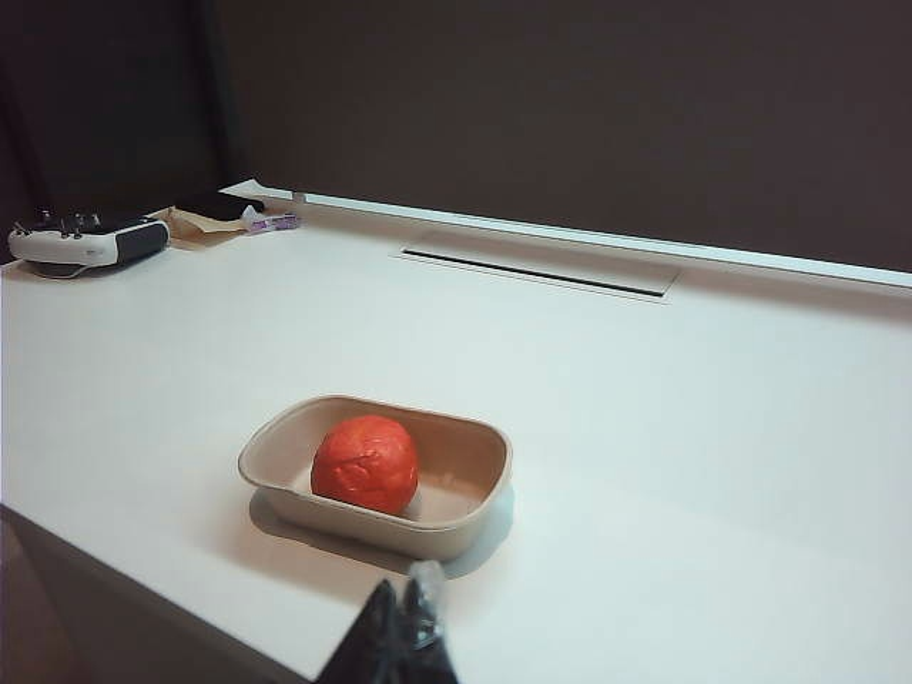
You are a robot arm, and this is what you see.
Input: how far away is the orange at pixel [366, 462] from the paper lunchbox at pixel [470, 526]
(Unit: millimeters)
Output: 78mm
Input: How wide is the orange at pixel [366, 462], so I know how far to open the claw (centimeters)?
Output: 7cm
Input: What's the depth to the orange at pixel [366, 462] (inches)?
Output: 16in
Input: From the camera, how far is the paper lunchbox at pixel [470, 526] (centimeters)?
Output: 40cm
